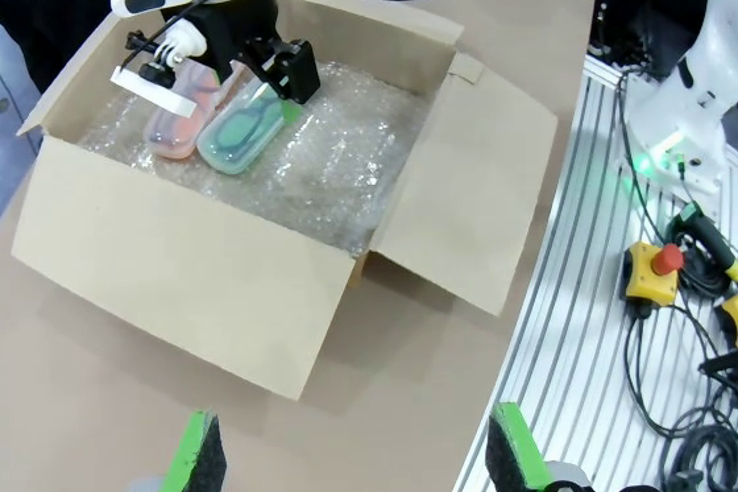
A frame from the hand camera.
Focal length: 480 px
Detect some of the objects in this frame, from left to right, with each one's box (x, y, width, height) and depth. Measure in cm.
clear bubble wrap: [79, 63, 351, 194]; 49.1 cm
teal plastic case: [196, 79, 91, 96]; 48.7 cm

